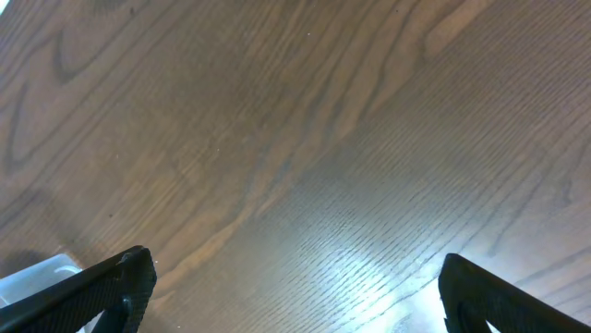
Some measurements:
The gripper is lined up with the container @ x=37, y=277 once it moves 30.2cm to the left and 19.3cm down.
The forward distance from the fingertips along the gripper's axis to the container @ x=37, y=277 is 18.9cm.
